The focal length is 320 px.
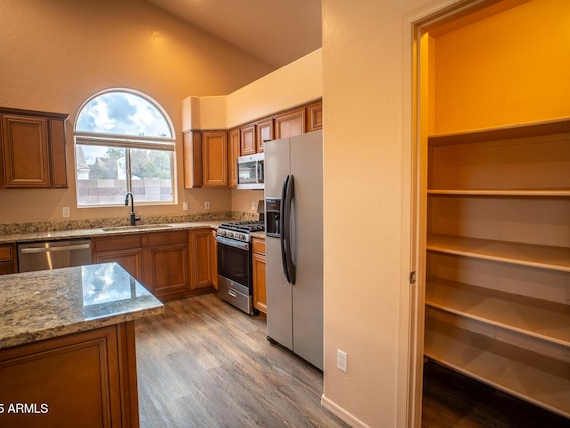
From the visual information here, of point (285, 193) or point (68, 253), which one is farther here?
point (68, 253)

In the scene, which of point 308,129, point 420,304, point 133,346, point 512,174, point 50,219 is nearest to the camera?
point 133,346

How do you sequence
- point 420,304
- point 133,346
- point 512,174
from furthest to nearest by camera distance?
point 512,174 → point 420,304 → point 133,346

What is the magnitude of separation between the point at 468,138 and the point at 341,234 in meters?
0.97

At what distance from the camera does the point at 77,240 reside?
3436mm

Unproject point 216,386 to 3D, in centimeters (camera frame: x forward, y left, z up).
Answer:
(231, 48, -122)

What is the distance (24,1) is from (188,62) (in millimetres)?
1790

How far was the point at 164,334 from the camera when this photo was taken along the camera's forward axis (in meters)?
3.15

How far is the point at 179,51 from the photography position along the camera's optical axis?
4572mm

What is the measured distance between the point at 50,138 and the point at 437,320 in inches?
163

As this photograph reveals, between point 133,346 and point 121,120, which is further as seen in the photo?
point 121,120

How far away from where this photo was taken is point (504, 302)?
6.19 feet

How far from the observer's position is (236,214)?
4.99 m

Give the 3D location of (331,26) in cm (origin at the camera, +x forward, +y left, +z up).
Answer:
(189, -27, 109)

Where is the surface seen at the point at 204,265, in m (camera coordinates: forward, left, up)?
(4.28, 1.04, -0.67)

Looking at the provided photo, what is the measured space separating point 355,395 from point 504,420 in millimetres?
905

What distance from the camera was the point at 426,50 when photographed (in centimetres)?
154

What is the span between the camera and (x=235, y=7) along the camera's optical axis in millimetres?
3991

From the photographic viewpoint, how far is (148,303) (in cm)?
127

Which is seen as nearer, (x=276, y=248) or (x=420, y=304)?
(x=420, y=304)

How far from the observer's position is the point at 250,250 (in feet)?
11.2

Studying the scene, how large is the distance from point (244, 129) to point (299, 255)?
2.19m

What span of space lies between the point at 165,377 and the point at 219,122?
315cm
